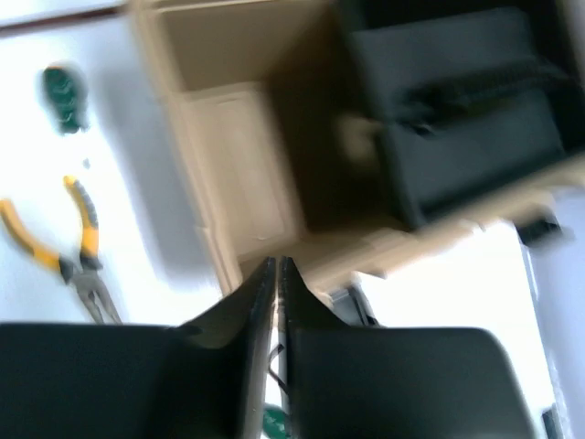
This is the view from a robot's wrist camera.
Prompt: Give an estimate of the distance between the surface at (291,274) and the surface at (141,163). Tell me briefly.
Response: 31 cm

Prompt: If I'm looking through this camera, how far away is the surface at (160,214)? Answer in a sentence.
Response: I'd estimate 38 cm.

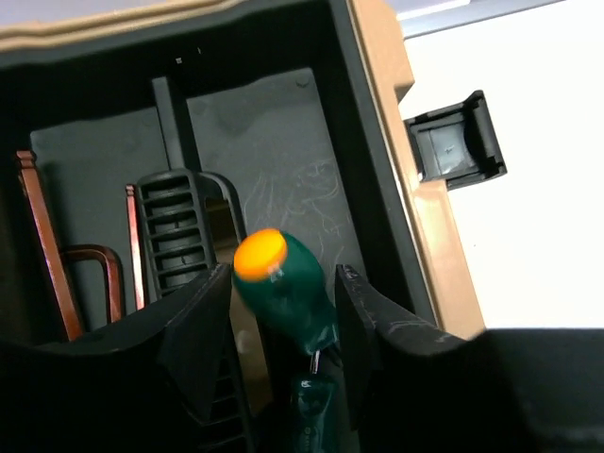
Prompt: Give an estimate of the distance between the surface at (472,321) and the surface at (250,66). Tell me briefly.
Response: 18 cm

Prompt: If I'm looking through this camera, how far away is the surface at (581,143)? Answer in a sentence.
Response: I'd estimate 37 cm.

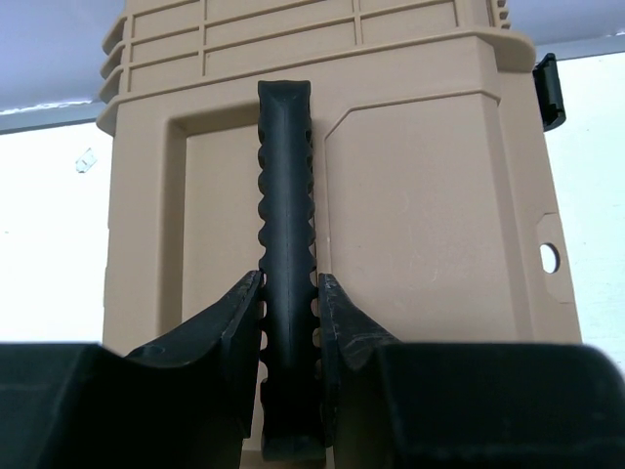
Prompt: Give an estimate of the distance between the surface at (80,18) and the surface at (328,158). Tell me briefly.
Response: 34 cm

Prompt: If I'm looking through this camera, how far away is the surface at (458,33)? Answer in a sentence.
Response: I'd estimate 18 cm.

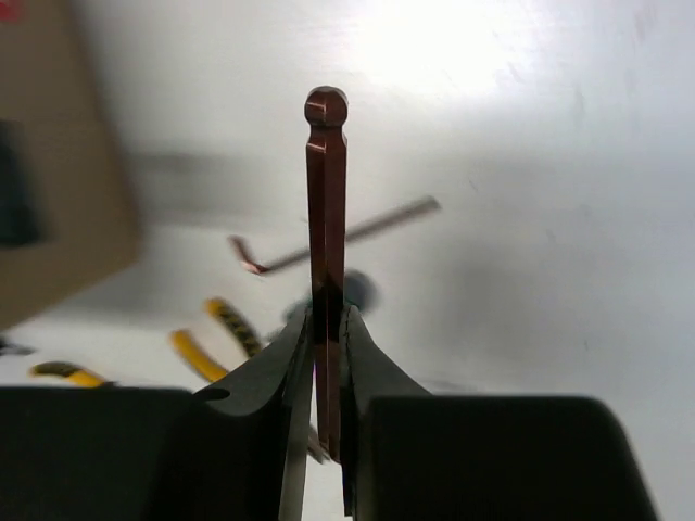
Prompt: Give an estimate of the distance between the surface at (515,189) and the surface at (179,316). Tell me briefly.
Response: 27 cm

Prompt: If I'm looking through this camera, how far away is the surface at (179,316)? Answer in a sentence.
Response: I'd estimate 35 cm.

